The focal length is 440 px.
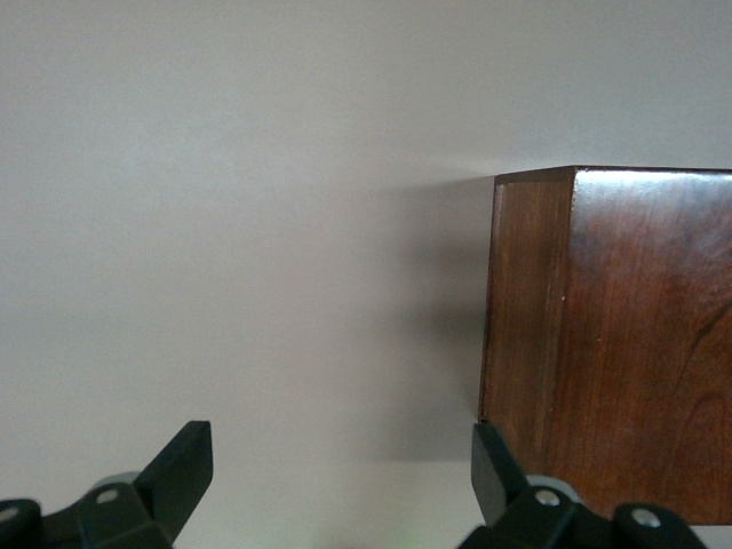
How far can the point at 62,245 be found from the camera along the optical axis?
0.571m

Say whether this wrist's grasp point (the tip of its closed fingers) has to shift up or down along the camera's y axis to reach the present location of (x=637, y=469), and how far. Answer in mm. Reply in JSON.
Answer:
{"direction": "down", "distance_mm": 121}

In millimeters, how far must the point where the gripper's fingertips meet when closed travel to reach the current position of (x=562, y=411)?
313

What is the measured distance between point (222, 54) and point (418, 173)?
0.922 ft

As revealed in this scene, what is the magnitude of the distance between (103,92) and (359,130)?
0.318m

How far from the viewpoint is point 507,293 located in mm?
531

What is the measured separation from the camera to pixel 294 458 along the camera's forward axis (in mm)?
639

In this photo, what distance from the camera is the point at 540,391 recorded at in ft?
1.420

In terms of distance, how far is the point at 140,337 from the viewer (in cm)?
59.8

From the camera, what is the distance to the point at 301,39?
1.766 feet

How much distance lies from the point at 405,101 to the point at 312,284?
0.263 meters

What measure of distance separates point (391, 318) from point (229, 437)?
0.946 ft

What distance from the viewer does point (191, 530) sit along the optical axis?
0.654 metres

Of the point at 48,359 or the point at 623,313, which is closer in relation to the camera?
the point at 623,313

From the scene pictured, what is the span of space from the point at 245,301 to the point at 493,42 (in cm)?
45.8

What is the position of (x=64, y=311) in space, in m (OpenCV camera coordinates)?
(-0.407, 0.043, 0.587)

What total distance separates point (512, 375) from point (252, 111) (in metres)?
0.448

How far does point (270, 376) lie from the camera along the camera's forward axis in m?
0.615

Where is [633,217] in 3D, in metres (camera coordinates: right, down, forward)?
(0.226, -0.053, 0.378)

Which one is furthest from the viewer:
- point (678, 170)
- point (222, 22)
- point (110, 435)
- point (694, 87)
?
point (110, 435)

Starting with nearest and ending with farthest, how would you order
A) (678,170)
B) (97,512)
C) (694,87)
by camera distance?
(97,512)
(678,170)
(694,87)

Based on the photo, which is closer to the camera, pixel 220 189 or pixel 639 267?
pixel 639 267

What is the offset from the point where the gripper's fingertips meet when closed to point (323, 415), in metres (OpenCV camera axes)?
(-0.056, 0.131, 0.465)

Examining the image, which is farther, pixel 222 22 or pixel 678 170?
pixel 222 22

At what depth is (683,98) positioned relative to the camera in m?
0.568

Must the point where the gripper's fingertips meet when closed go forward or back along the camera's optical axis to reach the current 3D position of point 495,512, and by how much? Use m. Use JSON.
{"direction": "back", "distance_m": 0.039}

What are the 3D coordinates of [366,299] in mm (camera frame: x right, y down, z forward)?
(-4, 26, 600)
